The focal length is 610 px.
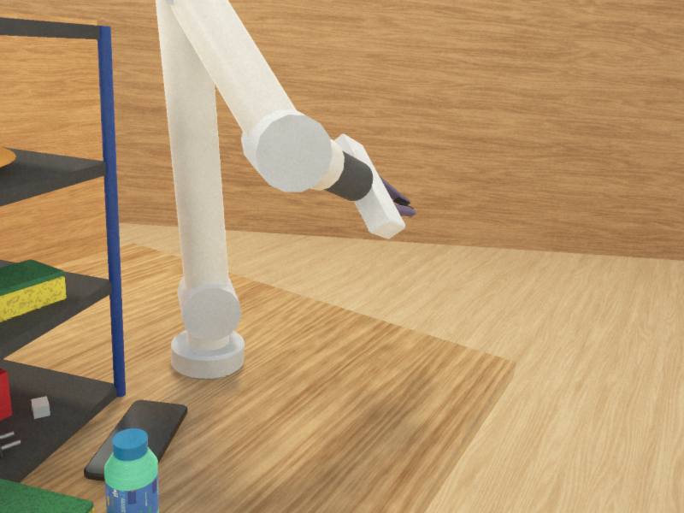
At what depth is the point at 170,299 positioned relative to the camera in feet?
3.478

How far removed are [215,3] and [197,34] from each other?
38mm

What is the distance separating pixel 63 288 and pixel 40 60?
68.8 cm

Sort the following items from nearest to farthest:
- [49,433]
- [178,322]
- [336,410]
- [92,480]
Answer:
[92,480]
[49,433]
[336,410]
[178,322]

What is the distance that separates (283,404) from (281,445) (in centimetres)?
8.4

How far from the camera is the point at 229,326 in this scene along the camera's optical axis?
2.671 feet

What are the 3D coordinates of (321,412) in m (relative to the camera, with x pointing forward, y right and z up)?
(0.774, -0.025, -0.197)

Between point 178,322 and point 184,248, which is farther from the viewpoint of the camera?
point 178,322

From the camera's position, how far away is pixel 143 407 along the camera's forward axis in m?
0.739

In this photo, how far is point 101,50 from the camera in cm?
63.4

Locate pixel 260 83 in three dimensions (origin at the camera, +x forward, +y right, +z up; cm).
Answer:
(61.9, -8.3, 17.5)

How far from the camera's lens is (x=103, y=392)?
0.754 meters

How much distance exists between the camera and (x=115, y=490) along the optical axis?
0.539 meters

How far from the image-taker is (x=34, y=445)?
64.8 centimetres

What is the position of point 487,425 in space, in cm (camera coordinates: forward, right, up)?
(186.5, 44.5, -51.5)

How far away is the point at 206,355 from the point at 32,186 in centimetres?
33.5

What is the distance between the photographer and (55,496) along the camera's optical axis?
54.7 centimetres

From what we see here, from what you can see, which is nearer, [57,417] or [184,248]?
[57,417]

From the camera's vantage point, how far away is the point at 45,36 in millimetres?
555

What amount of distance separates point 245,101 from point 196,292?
0.917 feet

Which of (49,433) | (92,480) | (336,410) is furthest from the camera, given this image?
(336,410)

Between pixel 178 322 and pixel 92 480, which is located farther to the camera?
pixel 178 322

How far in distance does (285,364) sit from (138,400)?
214 mm
